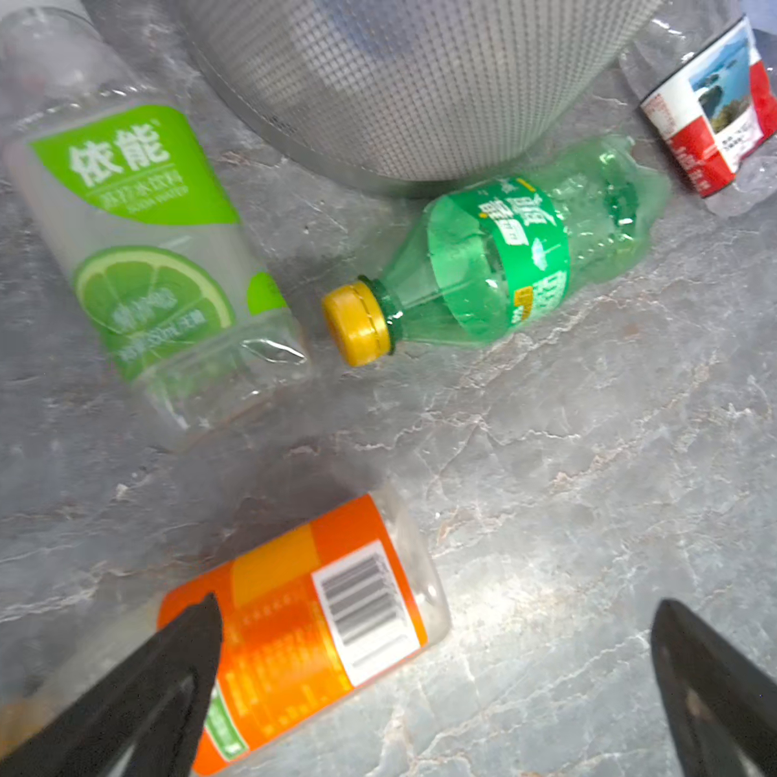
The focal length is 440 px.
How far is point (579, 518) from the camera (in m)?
0.23
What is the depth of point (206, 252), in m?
0.14
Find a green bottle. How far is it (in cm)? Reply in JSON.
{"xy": [513, 241], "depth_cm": 16.5}
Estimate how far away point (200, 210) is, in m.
0.14
